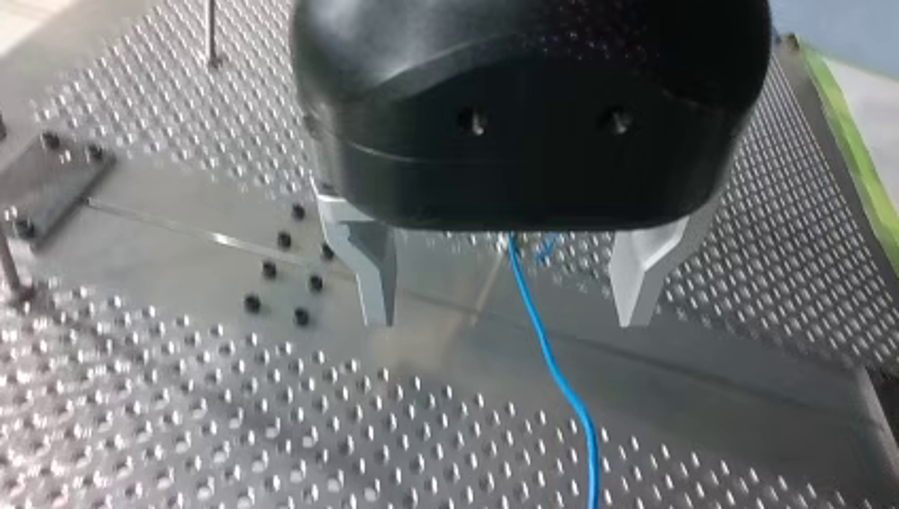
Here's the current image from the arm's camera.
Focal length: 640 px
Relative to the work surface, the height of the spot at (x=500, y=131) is 0.284 m.
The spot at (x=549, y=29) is 0.297 m above the work surface.
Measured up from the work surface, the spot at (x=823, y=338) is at 0.000 m.
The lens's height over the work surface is 0.326 m.
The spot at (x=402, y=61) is 0.289 m above the work surface.
